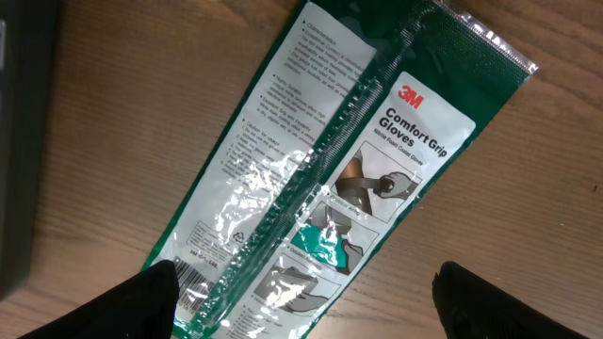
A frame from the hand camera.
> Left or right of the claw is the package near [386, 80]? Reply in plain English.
To bring the tool in line with the package, nudge it right.
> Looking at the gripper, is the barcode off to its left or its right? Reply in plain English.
From the hand's current position, the barcode is to the left.
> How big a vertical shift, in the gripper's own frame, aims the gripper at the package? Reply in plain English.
In the gripper frame, the vertical correction needed to align with the package is 3.9 centimetres up.
